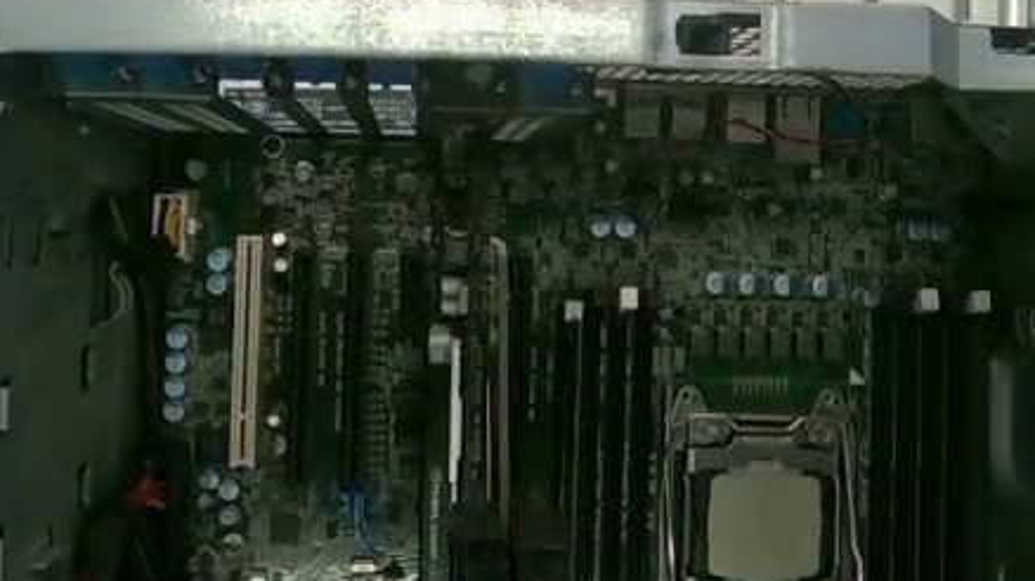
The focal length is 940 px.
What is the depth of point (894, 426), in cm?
36.3
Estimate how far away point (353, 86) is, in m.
0.254
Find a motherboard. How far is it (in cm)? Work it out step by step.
Location: (582, 341)
Edges: (163, 375), (872, 355)
Apparent size = sqrt((872 - 163)**2 + (375 - 355)**2) = 709 px
Real size ~ 27.4 cm
Depth = focal length * real size / apparent size = 940 * 27.4 / 709 = 36.3 cm
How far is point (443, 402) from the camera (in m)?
0.352
